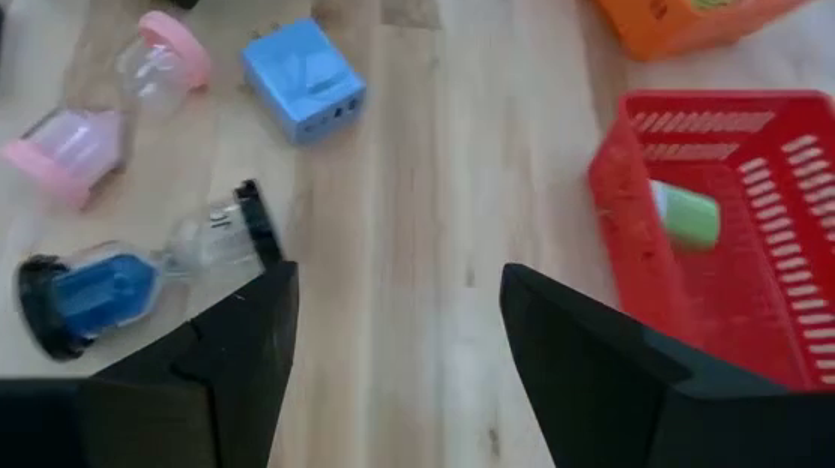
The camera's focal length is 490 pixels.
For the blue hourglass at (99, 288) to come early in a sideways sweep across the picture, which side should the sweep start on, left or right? Left
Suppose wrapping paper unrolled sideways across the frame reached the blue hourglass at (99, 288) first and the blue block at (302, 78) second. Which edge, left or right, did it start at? Left
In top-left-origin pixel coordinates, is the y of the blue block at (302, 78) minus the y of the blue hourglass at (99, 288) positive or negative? Negative
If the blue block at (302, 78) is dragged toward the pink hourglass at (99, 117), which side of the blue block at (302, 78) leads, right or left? Left
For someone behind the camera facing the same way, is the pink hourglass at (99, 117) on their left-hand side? Yes
